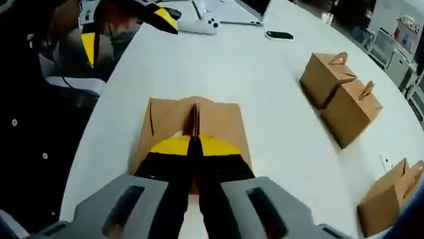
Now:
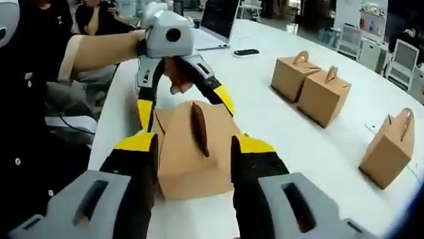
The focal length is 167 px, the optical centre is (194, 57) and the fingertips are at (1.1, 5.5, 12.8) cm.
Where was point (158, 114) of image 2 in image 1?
[153, 108]
